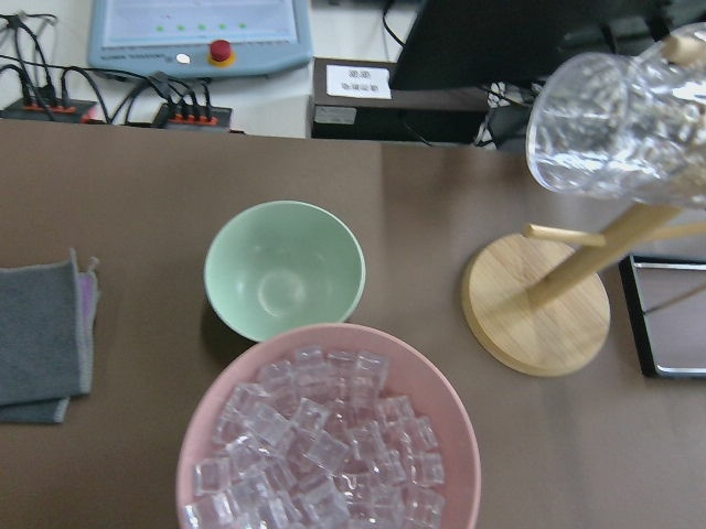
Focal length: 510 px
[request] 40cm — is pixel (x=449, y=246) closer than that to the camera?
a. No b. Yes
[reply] a
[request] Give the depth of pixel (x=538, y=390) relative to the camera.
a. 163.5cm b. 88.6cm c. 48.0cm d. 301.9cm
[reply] c
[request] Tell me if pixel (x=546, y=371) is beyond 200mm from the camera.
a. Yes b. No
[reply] a
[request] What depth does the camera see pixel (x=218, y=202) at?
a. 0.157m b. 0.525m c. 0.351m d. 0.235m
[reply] b
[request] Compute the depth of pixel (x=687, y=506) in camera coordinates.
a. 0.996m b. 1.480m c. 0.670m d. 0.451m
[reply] d
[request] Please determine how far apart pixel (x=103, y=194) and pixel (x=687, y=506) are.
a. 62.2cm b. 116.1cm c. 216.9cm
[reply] a
